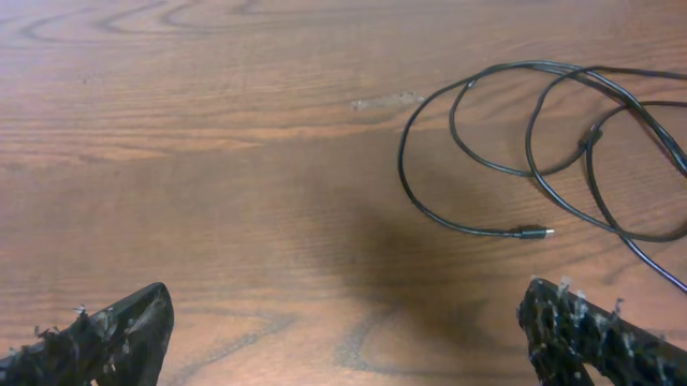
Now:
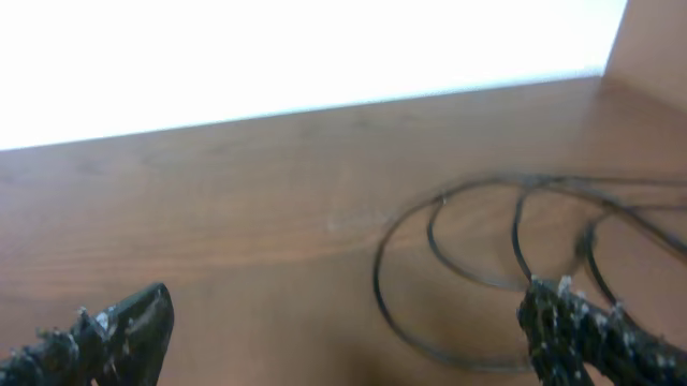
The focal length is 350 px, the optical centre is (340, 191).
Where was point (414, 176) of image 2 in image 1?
[444, 53]
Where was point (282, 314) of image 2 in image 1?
[321, 183]
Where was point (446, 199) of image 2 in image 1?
[472, 82]
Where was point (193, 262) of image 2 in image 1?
[238, 132]
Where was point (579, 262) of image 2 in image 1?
[578, 154]
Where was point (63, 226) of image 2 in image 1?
[106, 90]
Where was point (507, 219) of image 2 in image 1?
[525, 107]
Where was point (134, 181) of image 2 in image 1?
[161, 43]
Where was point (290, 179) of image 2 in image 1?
[319, 49]
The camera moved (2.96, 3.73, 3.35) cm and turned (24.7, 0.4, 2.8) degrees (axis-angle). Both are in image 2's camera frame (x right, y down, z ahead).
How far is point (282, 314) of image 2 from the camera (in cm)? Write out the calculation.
Same point in image 1: (321, 183)
Lens distortion: small
With the camera's turn undone = (321, 183) rotated by (-24.7, -0.4, -2.8) degrees = (320, 344)
Shift in x = 320 - 282 = 38 px
Pixels from centre = 320 - 340 = -20 px
Depth = (focal length * move right - pixels from centre * move ahead) / shift = (350 * 2.96 - (-20) * 3.35) / 38 = (1036 - (-67)) / 38 = 1103 / 38 = 29.0 cm
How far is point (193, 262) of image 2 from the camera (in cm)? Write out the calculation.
Same point in image 1: (238, 132)
Lens distortion: small
With the camera's turn undone = (238, 132) rotated by (-24.7, -0.4, -2.8) degrees = (234, 291)
Shift in x = 234 - 193 = 41 px
Pixels from centre = 234 - 340 = -106 px
Depth = (focal length * move right - pixels from centre * move ahead) / shift = (350 * 2.96 - (-106) * 3.35) / 41 = (1036 - (-355.1)) / 41 = 1391.1 / 41 = 33.9 cm
